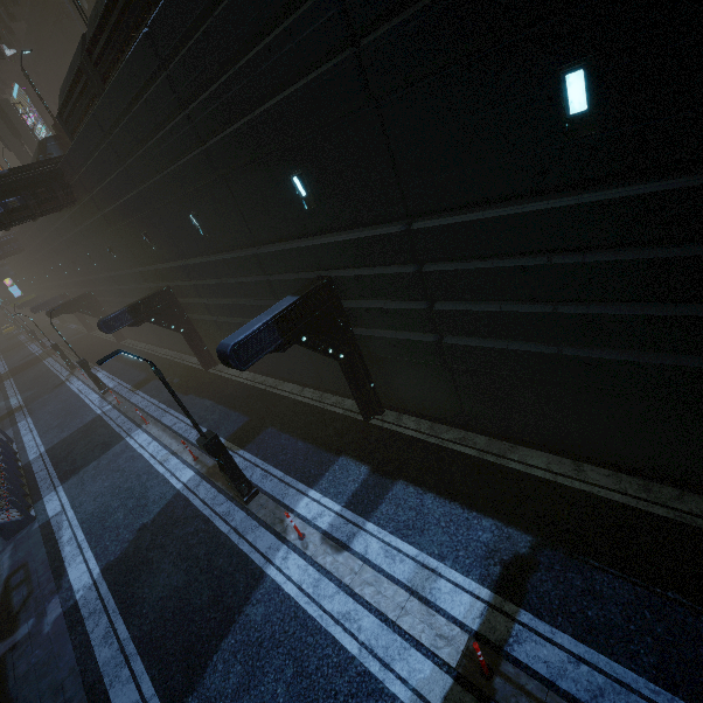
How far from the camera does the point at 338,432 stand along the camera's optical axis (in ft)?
40.5

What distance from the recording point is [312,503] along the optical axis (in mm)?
10226

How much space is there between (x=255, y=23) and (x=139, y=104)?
621cm

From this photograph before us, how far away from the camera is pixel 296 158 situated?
8.79 metres

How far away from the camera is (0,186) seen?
17.2 m

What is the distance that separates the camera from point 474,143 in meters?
6.14

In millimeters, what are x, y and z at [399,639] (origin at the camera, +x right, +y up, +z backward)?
(884, -5232, -6924)

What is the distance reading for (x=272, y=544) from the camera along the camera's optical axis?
9585 millimetres

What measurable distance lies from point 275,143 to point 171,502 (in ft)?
37.0

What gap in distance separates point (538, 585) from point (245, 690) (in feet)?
18.8

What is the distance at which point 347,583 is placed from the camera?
26.5ft

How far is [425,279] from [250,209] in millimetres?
6110

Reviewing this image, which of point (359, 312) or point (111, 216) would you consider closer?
point (359, 312)

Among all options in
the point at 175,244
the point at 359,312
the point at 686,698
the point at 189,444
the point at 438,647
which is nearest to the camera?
the point at 686,698

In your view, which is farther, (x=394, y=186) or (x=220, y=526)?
(x=220, y=526)

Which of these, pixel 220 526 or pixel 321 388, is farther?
pixel 321 388

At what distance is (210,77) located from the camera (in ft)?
28.8

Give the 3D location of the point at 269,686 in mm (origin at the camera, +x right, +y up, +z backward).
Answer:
(-1512, -6145, -7008)

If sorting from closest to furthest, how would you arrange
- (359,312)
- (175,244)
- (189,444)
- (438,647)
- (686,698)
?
(686,698), (438,647), (359,312), (189,444), (175,244)

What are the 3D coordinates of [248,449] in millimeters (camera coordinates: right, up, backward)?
(-3660, -3446, -13322)

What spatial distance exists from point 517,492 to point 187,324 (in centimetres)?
1709

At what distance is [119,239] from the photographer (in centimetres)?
2007

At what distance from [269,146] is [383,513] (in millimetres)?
9281
